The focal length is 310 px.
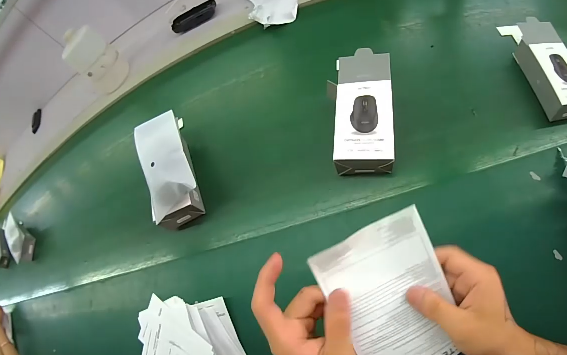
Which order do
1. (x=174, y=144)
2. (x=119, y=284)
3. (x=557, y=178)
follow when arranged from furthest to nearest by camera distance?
(x=119, y=284)
(x=174, y=144)
(x=557, y=178)

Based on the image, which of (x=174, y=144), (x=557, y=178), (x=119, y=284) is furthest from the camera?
(x=119, y=284)

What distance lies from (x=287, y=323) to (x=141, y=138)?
34.7cm

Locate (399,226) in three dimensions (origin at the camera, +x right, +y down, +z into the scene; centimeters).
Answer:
(9.4, 4.0, 23.7)

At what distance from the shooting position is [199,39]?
59.1 centimetres

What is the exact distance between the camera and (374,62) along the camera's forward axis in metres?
0.374

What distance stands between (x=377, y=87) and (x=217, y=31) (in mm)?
383

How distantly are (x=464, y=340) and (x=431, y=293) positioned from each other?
5.0 cm

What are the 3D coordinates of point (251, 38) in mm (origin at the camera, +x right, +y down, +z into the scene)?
(-71, -258, 536)

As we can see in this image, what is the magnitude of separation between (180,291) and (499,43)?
0.627m

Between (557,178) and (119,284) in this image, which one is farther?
(119,284)

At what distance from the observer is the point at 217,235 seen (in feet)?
1.431

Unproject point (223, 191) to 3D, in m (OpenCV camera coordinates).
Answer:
(-0.094, 0.020, 0.472)

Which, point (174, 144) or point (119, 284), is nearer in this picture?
point (174, 144)

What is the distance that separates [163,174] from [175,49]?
36.3 cm

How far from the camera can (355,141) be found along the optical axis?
0.349 metres

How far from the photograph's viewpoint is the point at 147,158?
41.3 centimetres

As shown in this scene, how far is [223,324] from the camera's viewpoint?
37.7 centimetres

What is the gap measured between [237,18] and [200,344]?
0.570 meters

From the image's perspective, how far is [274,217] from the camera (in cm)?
41.2

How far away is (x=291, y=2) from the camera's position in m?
0.517

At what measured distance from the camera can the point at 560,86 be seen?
0.270 m
